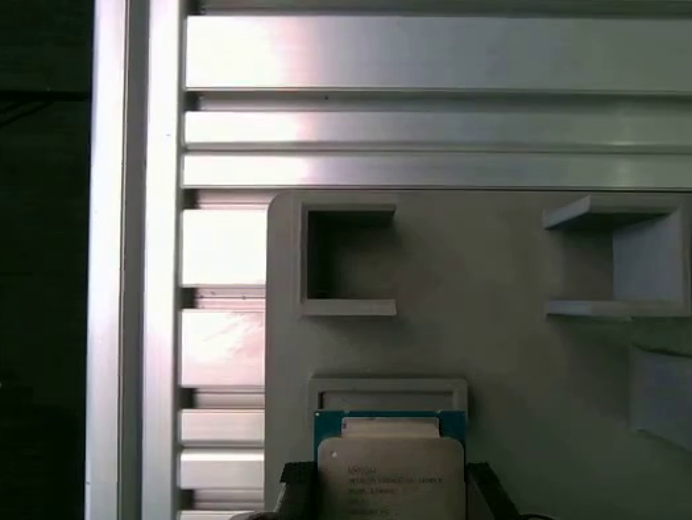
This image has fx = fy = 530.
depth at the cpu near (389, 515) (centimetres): 14.6
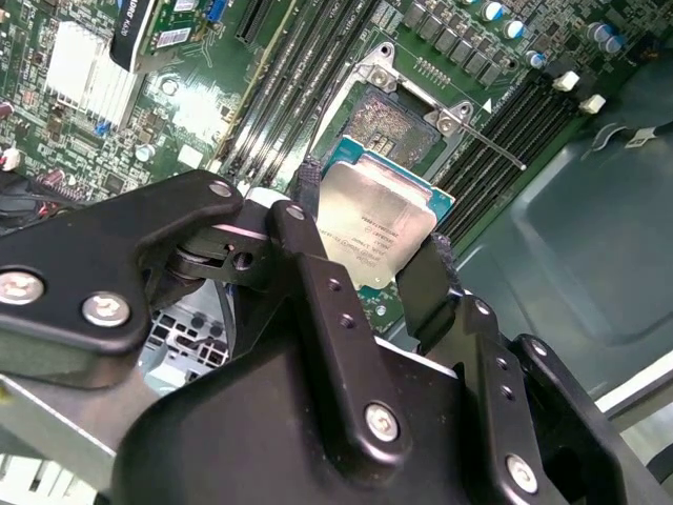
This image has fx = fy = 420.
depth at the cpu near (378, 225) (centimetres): 14.5
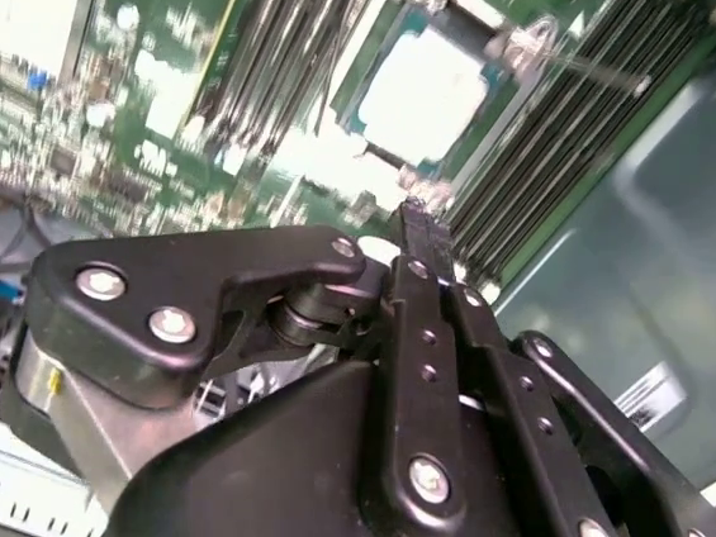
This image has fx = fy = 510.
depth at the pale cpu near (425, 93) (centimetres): 20.8
